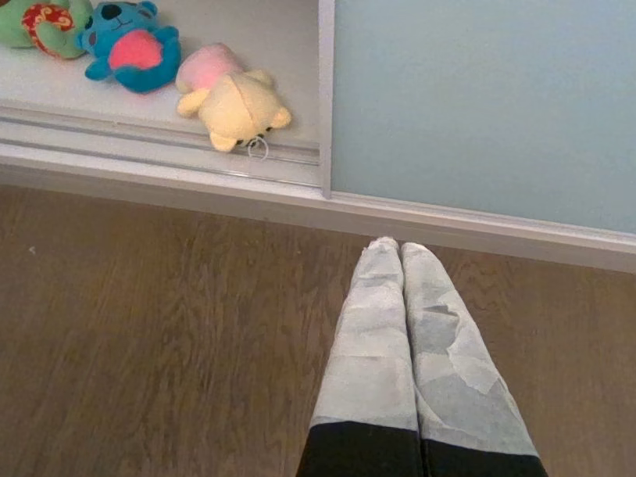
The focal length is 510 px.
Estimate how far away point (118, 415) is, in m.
0.686
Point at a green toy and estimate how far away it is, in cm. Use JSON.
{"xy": [9, 26], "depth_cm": 78.8}
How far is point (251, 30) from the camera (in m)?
0.890
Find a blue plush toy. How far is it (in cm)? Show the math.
Pixel: (134, 48)
Endpoints: (83, 48), (180, 46)
Apparent size = √((180 − 83)² + (48 − 46)²) = 97 px
Real size ≈ 15.8 cm
Distance = focal length × real size / apparent size = 510 × 15.8 / 97 = 83.1 cm
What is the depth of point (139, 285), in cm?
76.7
